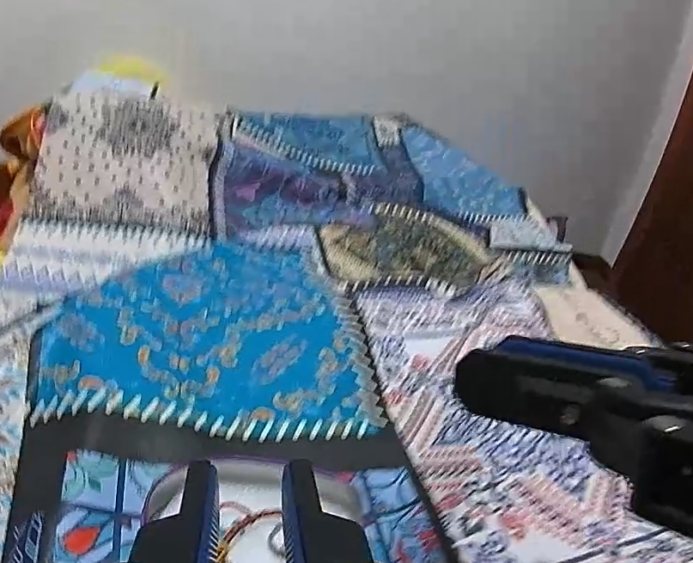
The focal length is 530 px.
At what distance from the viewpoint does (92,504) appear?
0.21 m

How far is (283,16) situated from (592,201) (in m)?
1.51

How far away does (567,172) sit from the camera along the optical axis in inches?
78.93

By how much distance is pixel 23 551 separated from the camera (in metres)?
0.18

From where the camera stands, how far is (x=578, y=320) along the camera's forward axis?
494mm

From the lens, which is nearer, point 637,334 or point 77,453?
point 77,453

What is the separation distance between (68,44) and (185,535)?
150.2cm

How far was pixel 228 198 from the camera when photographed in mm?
657

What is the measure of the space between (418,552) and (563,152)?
6.606ft

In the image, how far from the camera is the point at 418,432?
320 millimetres

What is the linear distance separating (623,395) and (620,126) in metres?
2.26

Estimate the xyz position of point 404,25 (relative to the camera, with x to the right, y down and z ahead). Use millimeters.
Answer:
(204, -785, 1487)

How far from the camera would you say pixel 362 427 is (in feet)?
1.05

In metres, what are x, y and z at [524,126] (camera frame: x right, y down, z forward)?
(0.667, -0.574, 1.821)

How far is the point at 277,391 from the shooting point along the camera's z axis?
0.32 m

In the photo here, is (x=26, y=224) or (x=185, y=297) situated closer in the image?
(x=185, y=297)

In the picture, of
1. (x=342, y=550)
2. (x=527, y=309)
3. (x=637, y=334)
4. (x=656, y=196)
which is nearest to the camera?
(x=342, y=550)
